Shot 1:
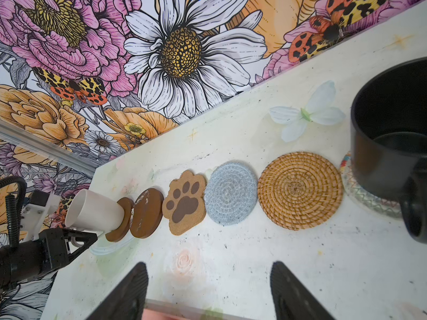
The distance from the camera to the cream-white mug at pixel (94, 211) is 37.8 cm.
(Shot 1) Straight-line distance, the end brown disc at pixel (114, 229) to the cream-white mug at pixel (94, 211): 8.0 cm.
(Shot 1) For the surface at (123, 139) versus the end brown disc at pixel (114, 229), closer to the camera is the end brown disc at pixel (114, 229).
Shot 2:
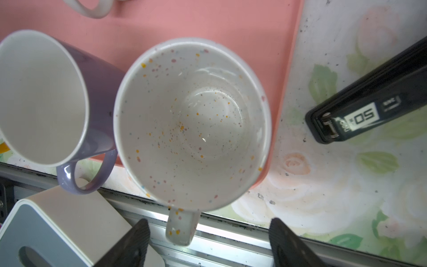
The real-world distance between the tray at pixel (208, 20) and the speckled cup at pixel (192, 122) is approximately 10.3 cm.
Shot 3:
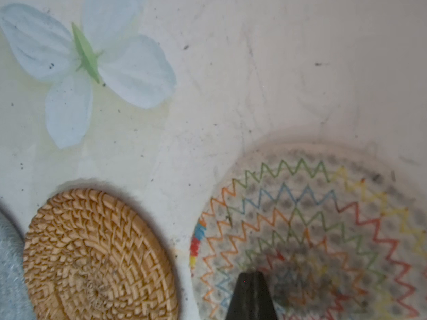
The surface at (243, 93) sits 9.3 cm from the camera.
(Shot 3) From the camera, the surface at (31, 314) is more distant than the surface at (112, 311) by 3.5 cm.
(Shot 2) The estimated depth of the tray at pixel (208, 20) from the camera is 15.9 cm.
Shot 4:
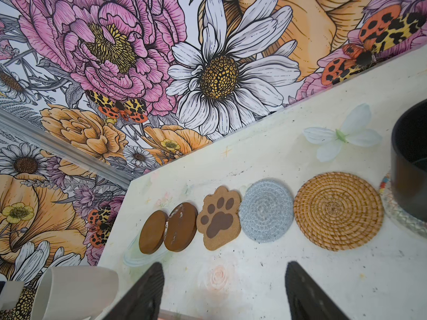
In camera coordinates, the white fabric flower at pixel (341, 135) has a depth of 28.9 cm.
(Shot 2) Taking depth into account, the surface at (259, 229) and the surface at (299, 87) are 16.1 cm apart.
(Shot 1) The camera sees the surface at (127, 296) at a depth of 6.7 cm.
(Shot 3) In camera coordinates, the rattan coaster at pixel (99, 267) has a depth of 13.6 cm.
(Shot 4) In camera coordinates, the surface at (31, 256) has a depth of 56.8 cm.
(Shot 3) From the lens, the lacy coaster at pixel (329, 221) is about 8.0 cm away.
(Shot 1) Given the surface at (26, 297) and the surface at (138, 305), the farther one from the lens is the surface at (26, 297).
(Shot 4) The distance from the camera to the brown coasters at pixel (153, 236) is 47.7 cm.
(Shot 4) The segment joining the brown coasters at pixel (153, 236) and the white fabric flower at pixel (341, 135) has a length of 47.4 cm.
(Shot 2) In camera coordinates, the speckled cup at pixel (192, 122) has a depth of 16.5 cm.
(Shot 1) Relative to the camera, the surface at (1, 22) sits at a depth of 34.2 cm.
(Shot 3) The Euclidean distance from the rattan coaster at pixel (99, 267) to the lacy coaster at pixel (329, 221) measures 12.2 cm.
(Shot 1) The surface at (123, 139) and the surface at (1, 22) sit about 34.3 cm from each other.
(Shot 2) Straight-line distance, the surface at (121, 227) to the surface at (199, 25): 25.0 cm.
